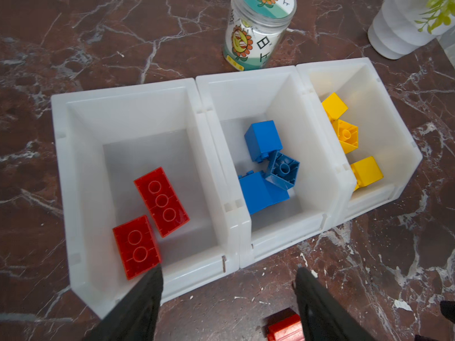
Estimate the labelled jar's position minus the fingertip point, component-wise along the camera axes x right, y up, z backward, in centimetres.
=> (3.8, 22.0, -14.0)
